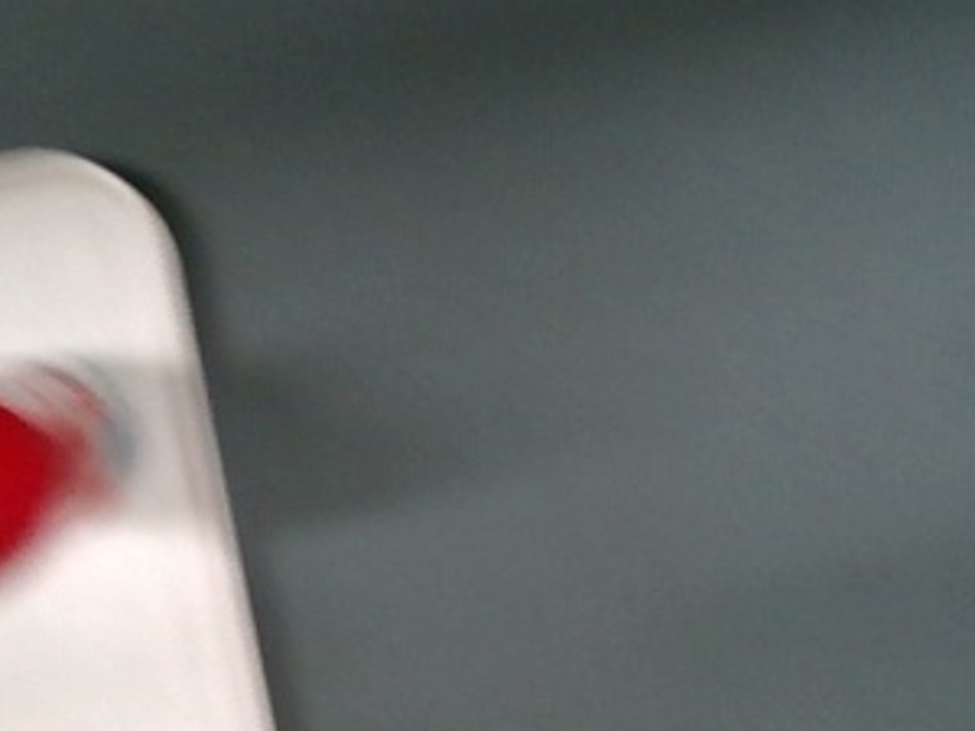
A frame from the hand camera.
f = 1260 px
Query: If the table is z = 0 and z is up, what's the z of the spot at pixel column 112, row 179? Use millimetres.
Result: 0 mm.
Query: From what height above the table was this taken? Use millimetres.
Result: 386 mm.
